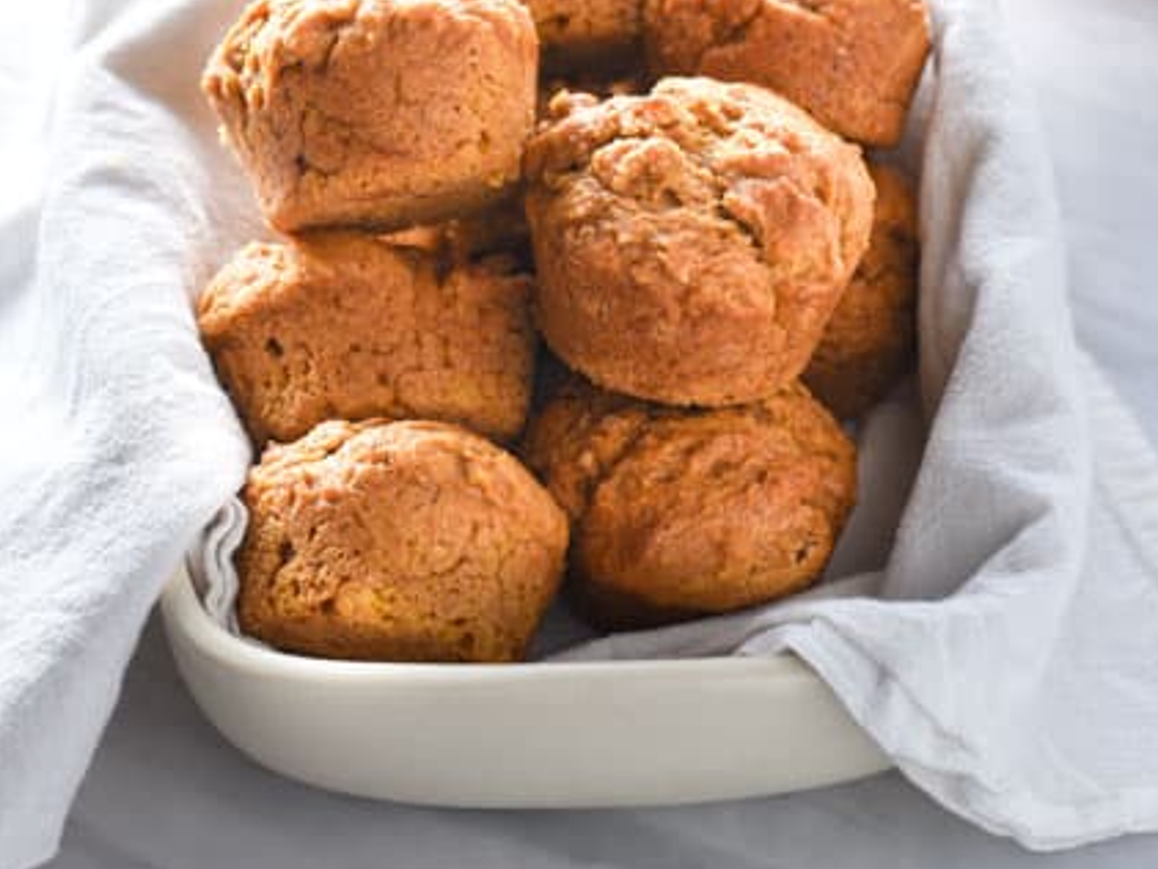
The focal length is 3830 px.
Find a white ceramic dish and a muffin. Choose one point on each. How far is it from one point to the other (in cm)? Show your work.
White ceramic dish: at (521, 724), depth ~ 72.3 cm
Muffin: at (691, 237), depth ~ 74.4 cm
Difference in the image plane ~ 9.8 cm
Depth difference = 74.4 - 72.3 = 2.1 cm
Distance = sqrt(difference in the image plane**2 + depth difference**2) = sqrt(9.8**2 + 2.1**2) = 10.0 cm
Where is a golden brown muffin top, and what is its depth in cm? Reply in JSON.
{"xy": [705, 180], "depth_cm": 75.4}
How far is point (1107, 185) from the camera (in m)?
0.937
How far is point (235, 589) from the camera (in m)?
0.737
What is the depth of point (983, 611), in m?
0.730
